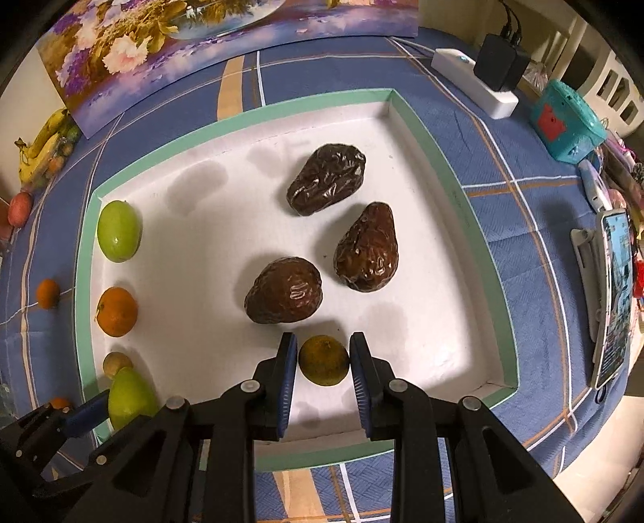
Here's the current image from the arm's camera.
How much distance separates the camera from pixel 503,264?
14.3 cm
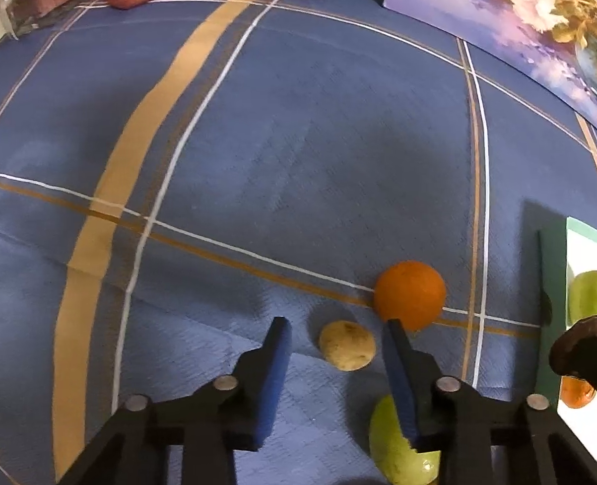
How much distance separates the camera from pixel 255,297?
14.9 cm
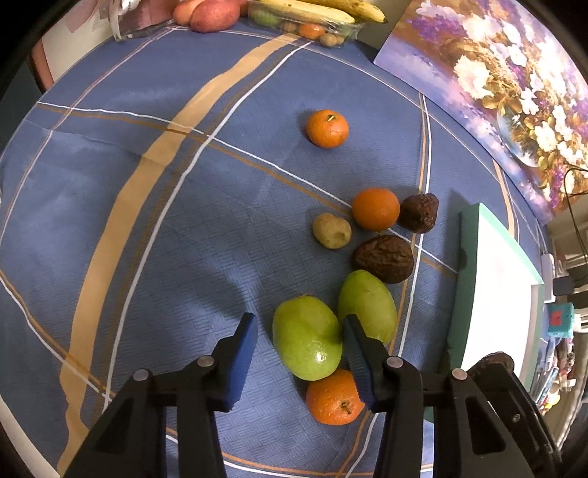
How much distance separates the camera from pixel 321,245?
15.7 cm
